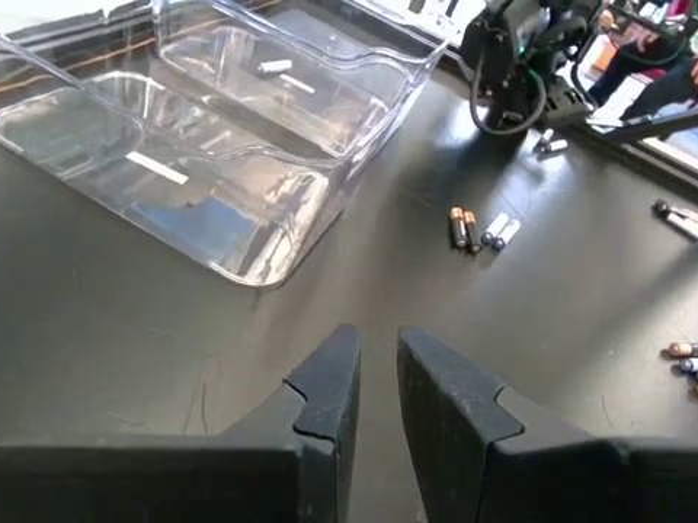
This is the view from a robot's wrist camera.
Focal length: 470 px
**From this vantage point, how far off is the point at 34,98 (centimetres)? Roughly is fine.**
27 centimetres

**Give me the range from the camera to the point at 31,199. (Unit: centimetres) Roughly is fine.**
28 centimetres

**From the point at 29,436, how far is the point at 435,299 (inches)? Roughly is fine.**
10 inches

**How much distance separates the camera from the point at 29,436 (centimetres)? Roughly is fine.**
20 centimetres

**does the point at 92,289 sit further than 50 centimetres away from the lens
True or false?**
False

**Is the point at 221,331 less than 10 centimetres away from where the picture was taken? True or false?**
False

